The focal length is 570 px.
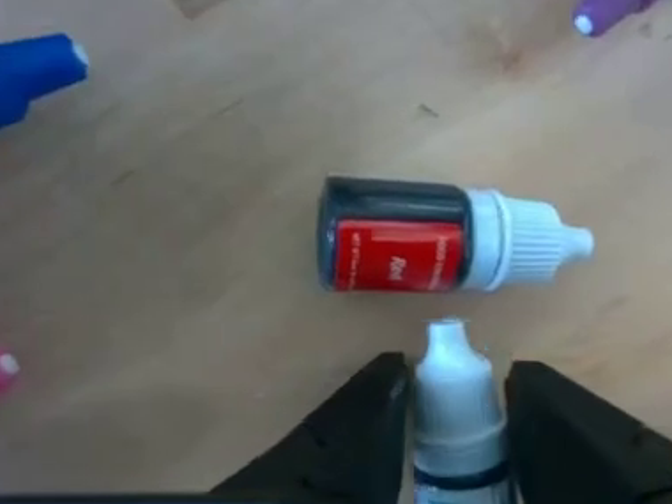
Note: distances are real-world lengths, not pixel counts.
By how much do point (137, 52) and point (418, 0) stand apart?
4.4 cm

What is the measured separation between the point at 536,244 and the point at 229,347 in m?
0.05

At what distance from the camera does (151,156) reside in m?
0.09

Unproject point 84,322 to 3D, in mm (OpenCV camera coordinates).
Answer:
(-38, 11, 91)

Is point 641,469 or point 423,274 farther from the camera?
point 423,274

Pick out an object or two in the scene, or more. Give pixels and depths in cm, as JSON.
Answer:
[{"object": "red-labelled bottle", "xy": [427, 246], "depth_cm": 8.1}, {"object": "small white-capped bottle", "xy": [457, 469], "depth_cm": 8.9}]

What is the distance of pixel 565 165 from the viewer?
0.10 meters

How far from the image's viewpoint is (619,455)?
0.205 feet

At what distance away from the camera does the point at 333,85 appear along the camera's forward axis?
92 millimetres

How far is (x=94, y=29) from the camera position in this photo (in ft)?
0.29

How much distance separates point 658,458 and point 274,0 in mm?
83

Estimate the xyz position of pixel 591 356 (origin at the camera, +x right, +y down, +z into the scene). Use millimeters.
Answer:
(46, 19, 98)

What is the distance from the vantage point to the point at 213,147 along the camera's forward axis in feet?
0.30

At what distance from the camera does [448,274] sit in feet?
0.28

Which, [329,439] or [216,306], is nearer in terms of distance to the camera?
[329,439]

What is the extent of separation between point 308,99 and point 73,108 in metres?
0.03

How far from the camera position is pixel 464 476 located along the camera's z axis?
0.09m
